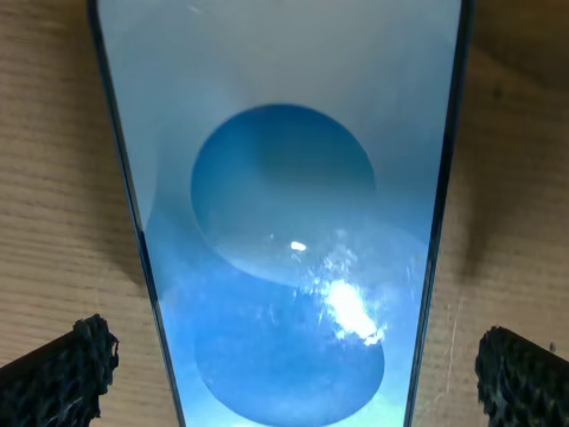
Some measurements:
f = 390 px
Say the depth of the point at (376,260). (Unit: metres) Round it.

Approx. 0.10 m

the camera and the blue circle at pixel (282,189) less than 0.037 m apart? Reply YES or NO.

NO

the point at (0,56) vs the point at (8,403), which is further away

The point at (0,56)

